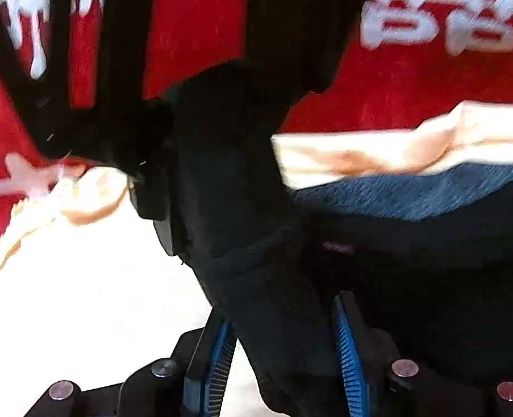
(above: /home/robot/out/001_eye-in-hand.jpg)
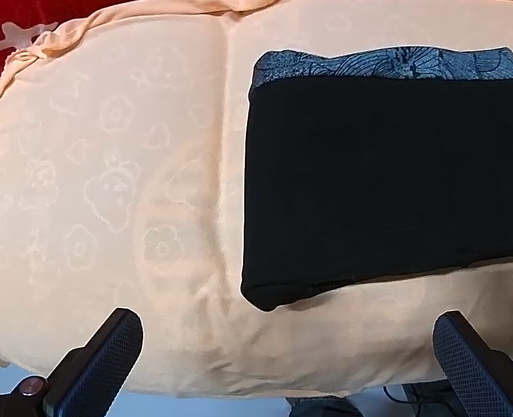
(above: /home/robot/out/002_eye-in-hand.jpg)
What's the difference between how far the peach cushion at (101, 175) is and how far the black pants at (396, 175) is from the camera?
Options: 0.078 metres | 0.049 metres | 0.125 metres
0.125 metres
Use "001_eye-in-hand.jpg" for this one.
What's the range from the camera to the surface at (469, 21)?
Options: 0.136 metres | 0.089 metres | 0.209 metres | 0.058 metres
0.209 metres
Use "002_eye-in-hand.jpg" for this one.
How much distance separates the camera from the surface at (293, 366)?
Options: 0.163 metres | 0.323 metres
0.323 metres
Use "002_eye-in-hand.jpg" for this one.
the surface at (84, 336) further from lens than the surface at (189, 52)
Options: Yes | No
No
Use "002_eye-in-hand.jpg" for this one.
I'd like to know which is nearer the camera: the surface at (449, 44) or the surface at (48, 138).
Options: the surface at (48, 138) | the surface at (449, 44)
the surface at (449, 44)
